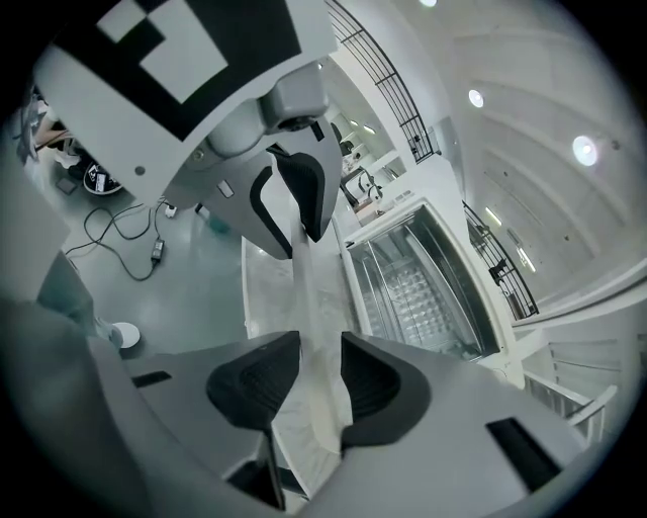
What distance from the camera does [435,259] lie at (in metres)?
0.281

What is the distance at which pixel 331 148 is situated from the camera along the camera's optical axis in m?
0.094

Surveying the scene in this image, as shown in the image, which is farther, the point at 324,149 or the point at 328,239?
the point at 328,239

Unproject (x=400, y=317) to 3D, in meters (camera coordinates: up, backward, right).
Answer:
(-0.198, -0.450, 0.259)

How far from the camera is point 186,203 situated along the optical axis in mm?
63

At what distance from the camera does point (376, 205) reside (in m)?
4.458

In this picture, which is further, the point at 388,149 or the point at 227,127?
the point at 388,149

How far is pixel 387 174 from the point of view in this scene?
16.926ft

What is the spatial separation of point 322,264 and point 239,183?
10.30 inches

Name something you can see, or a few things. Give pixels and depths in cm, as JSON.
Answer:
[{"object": "oven", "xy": [425, 292], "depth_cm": 42.4}]

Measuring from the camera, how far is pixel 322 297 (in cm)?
27.3

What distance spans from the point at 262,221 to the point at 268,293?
11.4 cm

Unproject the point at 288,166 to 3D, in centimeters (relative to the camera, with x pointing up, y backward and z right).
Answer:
(7.9, -12.0, -2.9)

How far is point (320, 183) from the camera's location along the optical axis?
111 millimetres

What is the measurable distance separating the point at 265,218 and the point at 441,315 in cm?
51.7

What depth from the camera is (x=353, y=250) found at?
38.9cm

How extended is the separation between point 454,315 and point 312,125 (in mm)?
341

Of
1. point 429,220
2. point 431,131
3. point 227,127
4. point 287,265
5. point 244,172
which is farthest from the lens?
point 431,131
